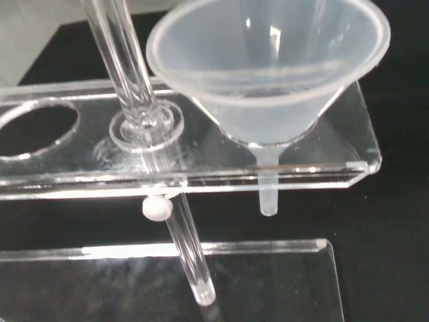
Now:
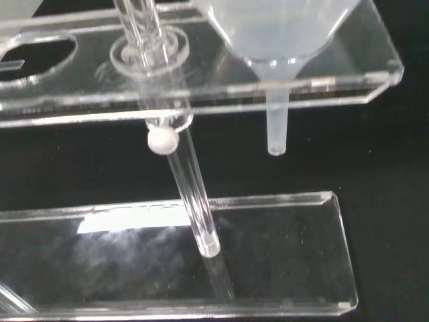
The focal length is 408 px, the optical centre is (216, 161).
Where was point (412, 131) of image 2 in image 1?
[407, 176]
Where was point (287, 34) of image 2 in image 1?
[272, 126]
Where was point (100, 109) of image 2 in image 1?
[98, 186]
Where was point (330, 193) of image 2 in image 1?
[325, 241]
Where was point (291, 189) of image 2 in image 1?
[287, 234]
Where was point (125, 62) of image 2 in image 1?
[123, 137]
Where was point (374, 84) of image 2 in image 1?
[354, 172]
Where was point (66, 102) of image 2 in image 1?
[65, 180]
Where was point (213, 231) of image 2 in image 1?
[209, 279]
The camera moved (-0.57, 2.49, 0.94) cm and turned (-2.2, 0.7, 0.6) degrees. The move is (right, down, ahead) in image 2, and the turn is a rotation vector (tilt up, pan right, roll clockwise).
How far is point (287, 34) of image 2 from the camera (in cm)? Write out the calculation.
Same point in image 1: (272, 126)
Lens distortion: small
With the camera's turn undone = (272, 126) rotated by (2.2, -0.7, -0.6) degrees = (267, 110)
Disparity in y = 110 - 34 = 76 px
Pixels from centre = 110 - 161 = -51 px
Depth = (focal length * move down - pixels from centre * move ahead) / disparity = (408 * 2.49 - (-51) * 0.94) / 76 = (1015.92 - (-47.94)) / 76 = 1063.86 / 76 = 14.0 cm
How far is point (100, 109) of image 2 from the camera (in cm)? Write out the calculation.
Same point in image 1: (98, 186)
Lens distortion: small
With the camera's turn undone = (98, 186) rotated by (2.2, -0.7, -0.6) degrees = (93, 172)
Disparity in y = 172 - 109 = 63 px
Pixels from centre = 172 - 161 = 11 px
Depth = (focal length * move down - pixels from centre * move ahead) / disparity = (408 * 2.49 - 11 * 0.94) / 63 = (1015.92 - 10.34) / 63 = 1005.58 / 63 = 16.0 cm
